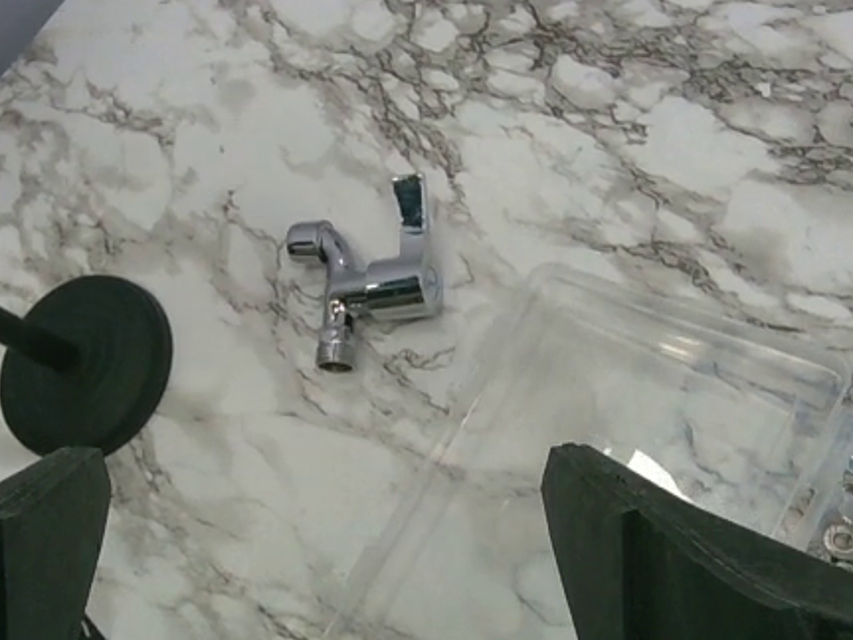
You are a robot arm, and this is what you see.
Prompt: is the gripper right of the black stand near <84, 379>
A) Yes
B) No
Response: A)

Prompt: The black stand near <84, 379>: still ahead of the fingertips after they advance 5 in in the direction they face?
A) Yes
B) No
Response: A)

